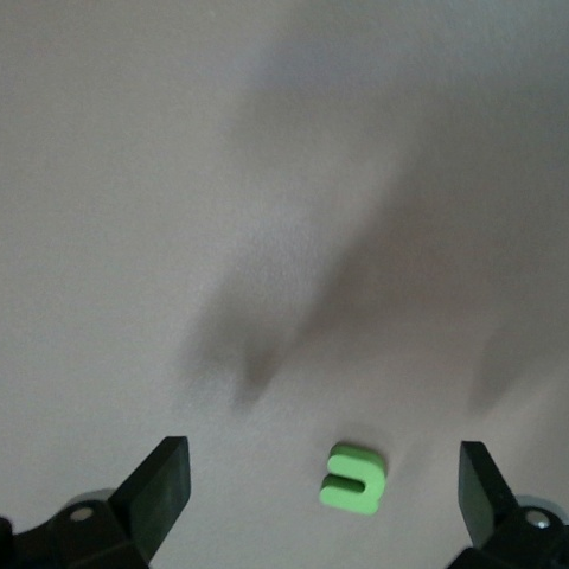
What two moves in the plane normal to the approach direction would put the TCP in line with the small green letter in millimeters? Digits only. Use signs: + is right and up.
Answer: (+10, -19)
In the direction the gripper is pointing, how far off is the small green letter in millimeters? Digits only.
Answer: 19
